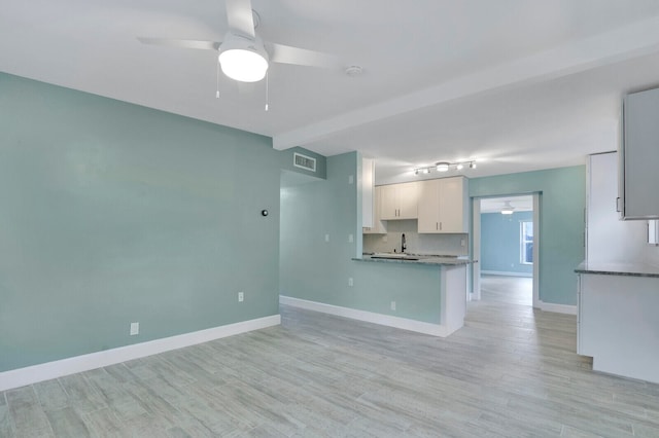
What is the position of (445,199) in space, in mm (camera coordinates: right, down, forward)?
(2296, -378, 6480)

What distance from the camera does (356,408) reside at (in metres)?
2.37

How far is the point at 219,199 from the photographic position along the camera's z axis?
4.05 metres

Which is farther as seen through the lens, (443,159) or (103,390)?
(443,159)

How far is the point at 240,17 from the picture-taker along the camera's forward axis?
1639mm

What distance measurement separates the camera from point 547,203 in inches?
231

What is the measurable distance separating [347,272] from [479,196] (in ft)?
11.3

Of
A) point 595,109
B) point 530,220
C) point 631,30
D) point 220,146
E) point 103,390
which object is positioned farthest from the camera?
point 530,220

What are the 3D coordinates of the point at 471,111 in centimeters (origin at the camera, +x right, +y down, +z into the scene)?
(145, -110, 335)

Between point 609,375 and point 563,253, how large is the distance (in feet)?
10.6

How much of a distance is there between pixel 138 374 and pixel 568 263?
6493 mm

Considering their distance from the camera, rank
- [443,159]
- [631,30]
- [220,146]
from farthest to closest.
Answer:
[443,159]
[220,146]
[631,30]

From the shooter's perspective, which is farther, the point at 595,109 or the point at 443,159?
the point at 443,159

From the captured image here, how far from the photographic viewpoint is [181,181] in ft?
12.2

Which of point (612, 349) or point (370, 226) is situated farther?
point (370, 226)

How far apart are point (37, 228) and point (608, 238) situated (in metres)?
7.03

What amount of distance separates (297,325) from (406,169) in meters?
3.46

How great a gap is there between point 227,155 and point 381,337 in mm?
2991

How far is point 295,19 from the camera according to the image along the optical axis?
2029 millimetres

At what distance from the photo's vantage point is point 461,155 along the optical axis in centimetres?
512

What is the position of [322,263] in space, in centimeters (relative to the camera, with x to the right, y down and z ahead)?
(-11, 75, 549)

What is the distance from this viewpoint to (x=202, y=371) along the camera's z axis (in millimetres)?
2984

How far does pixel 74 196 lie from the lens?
2994mm
